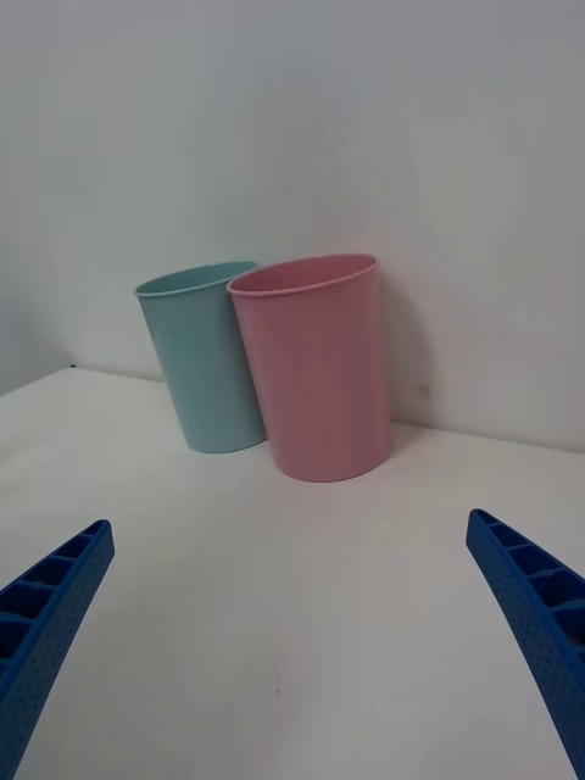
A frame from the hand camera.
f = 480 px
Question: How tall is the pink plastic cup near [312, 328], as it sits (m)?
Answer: As it sits, the pink plastic cup near [312, 328] is 0.219m tall.

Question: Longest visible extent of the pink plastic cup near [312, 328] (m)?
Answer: The longest visible dimension of the pink plastic cup near [312, 328] is 0.264m.

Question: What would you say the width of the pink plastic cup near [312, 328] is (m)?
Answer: The span of the pink plastic cup near [312, 328] from edge to edge is 0.142m.

